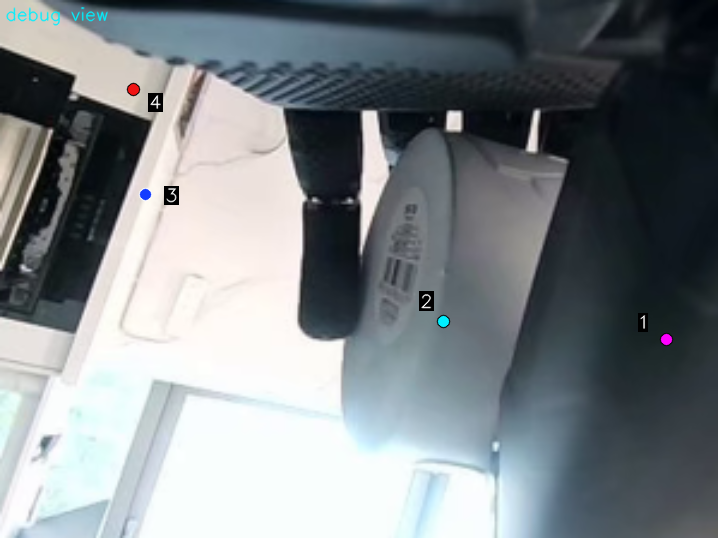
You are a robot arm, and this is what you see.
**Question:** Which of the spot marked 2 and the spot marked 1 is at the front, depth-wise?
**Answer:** the spot marked 1

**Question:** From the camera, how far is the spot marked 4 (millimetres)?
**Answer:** approximately 1419mm

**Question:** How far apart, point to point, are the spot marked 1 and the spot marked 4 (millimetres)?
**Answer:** approximately 1556mm

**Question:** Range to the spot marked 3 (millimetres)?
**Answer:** approximately 1389mm

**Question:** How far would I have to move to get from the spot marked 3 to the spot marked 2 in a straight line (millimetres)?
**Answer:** approximately 1410mm

